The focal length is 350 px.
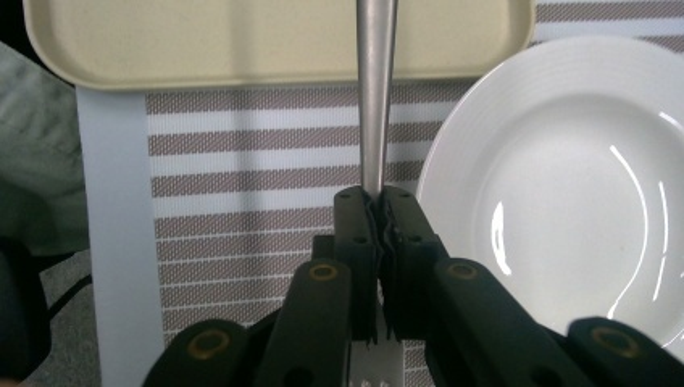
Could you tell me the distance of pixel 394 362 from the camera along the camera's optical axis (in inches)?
3.50

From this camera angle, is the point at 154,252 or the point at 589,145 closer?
the point at 154,252

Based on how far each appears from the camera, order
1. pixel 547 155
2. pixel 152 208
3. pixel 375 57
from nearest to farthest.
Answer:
pixel 375 57 → pixel 152 208 → pixel 547 155

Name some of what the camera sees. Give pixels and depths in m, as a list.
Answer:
- white plate [565,186]: 0.211 m
- beige tray [242,41]: 0.192 m
- slim metal utensil [375,79]: 0.084 m

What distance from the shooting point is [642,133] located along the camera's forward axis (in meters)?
0.20

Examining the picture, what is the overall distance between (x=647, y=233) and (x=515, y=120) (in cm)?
11.7

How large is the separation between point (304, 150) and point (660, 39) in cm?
24.1

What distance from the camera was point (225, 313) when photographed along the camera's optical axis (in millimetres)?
194

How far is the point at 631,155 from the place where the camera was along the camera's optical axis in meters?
0.21

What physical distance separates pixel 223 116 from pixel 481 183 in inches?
5.81

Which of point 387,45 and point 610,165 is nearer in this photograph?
point 387,45

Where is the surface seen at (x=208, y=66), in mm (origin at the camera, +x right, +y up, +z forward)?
(-72, 68, 189)

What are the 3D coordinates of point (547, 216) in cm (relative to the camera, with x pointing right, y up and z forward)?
(12.4, -1.4, 21.0)

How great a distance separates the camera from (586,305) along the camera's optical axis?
0.689ft

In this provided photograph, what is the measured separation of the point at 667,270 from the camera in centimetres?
20.9

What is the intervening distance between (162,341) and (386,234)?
0.552ft

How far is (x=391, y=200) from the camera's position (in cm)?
9.1

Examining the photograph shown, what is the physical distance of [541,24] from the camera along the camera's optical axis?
21.6 cm
